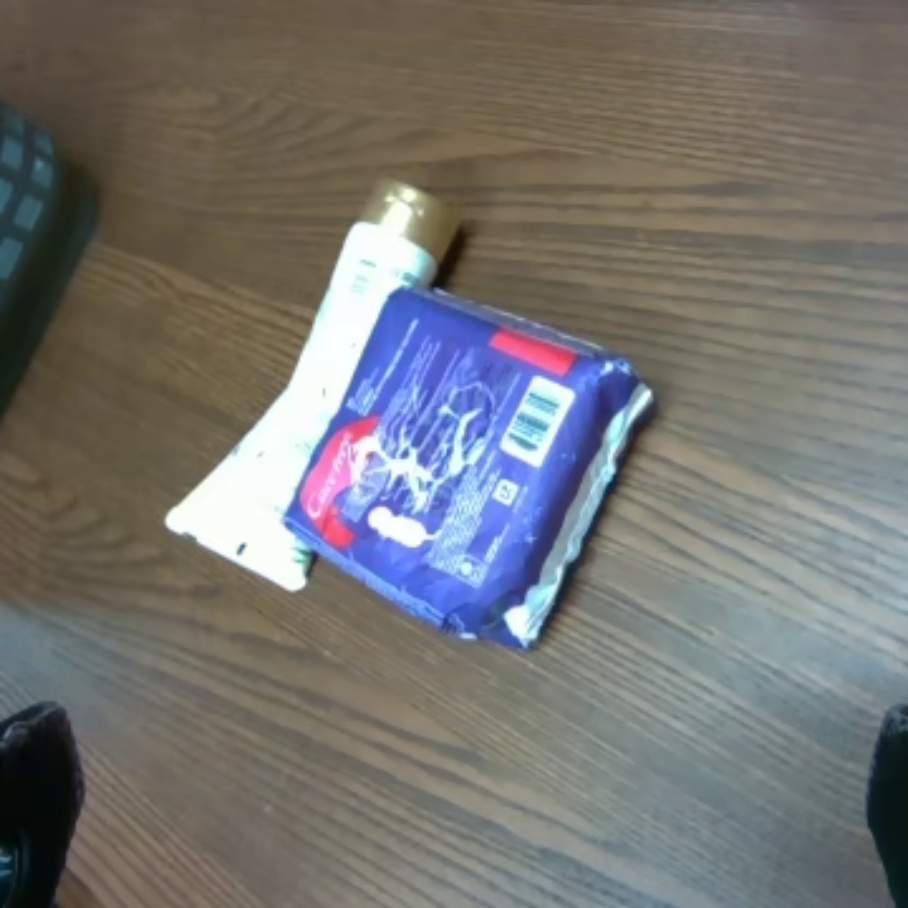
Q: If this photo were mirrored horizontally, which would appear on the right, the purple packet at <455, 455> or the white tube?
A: The white tube.
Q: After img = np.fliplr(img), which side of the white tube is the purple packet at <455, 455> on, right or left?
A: Left.
